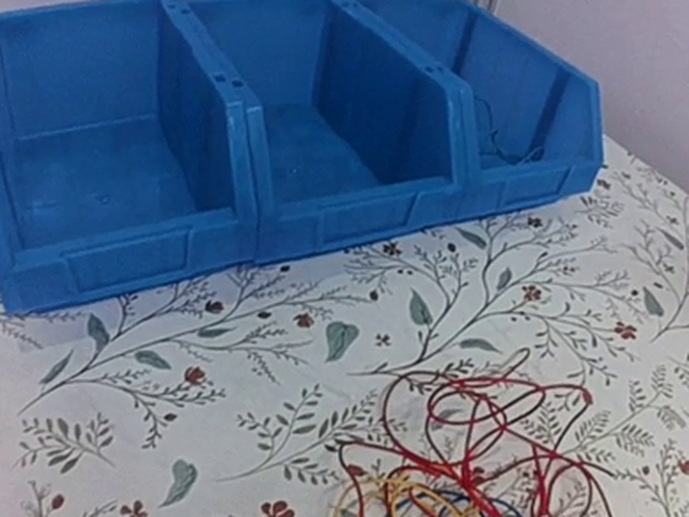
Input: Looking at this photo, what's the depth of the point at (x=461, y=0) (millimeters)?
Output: Its depth is about 572 mm.
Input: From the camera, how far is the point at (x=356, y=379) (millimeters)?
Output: About 339 mm.
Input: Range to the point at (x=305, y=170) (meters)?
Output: 0.485 m from the camera.
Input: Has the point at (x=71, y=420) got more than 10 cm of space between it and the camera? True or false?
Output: true
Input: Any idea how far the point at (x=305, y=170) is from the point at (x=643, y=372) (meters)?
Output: 0.301 m or so.
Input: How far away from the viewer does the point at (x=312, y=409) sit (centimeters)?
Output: Around 32.1 cm.
